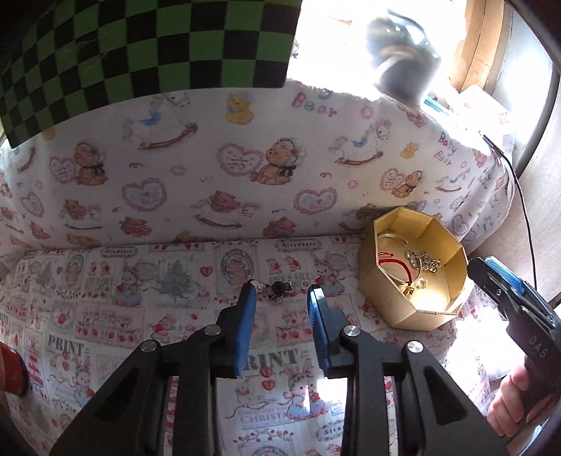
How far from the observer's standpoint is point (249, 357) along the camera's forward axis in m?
0.134

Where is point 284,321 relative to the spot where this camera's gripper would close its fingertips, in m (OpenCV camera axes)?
(0.004, 0.032, 0.025)

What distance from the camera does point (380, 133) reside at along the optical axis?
0.410 feet

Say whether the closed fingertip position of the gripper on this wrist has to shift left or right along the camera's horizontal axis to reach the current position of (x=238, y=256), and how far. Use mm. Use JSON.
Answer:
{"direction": "left", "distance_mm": 34}

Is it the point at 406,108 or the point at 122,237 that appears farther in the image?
the point at 122,237

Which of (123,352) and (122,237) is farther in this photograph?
(122,237)

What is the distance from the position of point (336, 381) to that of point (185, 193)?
0.574 ft

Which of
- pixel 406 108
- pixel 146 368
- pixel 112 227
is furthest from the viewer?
pixel 112 227

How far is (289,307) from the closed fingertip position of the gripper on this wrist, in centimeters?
4.0

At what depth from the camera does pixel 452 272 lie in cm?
18.1

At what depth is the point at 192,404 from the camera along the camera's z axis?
41mm

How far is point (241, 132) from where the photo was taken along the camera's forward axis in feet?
0.363

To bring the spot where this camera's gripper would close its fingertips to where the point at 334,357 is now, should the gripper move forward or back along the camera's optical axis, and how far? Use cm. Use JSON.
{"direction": "back", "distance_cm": 6.5}

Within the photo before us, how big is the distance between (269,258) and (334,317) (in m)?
0.107

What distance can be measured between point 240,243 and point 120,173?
0.382 feet

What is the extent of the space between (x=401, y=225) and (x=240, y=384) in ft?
0.734

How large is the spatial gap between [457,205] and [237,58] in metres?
0.287

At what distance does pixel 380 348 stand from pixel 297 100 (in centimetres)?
12.3

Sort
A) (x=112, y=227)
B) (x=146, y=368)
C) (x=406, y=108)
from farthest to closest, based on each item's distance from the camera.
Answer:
(x=112, y=227)
(x=406, y=108)
(x=146, y=368)

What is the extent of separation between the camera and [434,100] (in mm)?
189

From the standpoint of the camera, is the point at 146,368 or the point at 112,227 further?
the point at 112,227

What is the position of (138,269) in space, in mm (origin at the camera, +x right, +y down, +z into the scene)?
(-121, 31, 156)

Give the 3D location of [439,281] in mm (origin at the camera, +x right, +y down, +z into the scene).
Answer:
(179, 53, 187)

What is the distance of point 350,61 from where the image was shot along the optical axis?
0.400ft

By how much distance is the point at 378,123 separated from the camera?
0.119 meters

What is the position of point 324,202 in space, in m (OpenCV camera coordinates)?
(0.037, -0.026, 0.172)

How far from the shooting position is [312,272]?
185 mm
